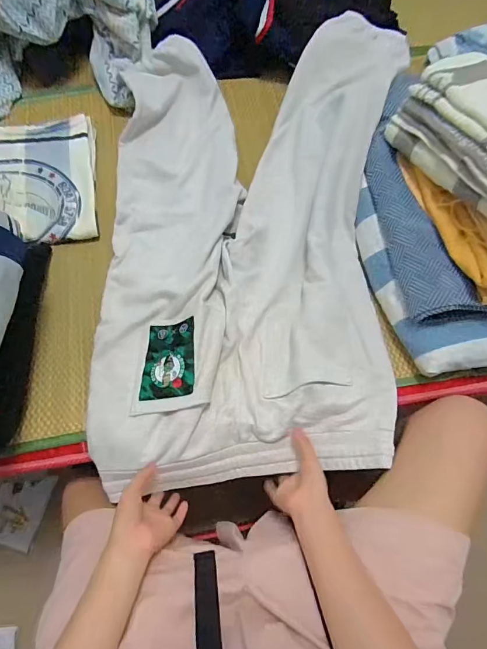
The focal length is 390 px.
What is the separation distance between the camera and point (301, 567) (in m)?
0.44

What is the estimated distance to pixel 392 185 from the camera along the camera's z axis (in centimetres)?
63.0

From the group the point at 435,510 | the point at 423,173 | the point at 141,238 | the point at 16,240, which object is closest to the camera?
the point at 435,510

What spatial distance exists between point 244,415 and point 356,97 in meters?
0.58

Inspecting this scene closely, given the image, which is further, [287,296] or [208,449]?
[287,296]

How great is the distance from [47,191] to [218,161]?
0.32m

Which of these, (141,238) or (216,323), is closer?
(216,323)

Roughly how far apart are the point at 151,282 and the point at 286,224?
0.26 m

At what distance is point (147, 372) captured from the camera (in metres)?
0.58

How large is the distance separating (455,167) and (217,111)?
1.557 ft

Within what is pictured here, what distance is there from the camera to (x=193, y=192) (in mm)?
711

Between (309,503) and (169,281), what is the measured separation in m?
0.39

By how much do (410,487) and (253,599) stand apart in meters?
0.24

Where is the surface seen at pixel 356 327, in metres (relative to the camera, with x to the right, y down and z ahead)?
(0.175, 0.005, 0.603)

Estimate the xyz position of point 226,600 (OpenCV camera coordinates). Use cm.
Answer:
(-1.8, 28.9, 40.1)

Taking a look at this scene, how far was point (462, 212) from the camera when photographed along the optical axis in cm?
55.4

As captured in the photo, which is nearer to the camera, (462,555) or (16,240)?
(462,555)

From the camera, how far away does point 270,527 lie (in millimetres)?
526

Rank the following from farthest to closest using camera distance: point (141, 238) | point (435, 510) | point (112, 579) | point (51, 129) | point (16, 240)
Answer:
point (51, 129) > point (141, 238) > point (16, 240) > point (435, 510) > point (112, 579)

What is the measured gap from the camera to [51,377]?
0.58m

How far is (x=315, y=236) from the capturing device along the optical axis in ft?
2.11

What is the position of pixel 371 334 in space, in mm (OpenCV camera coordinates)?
(197, 16, 603)

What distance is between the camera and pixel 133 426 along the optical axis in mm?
540
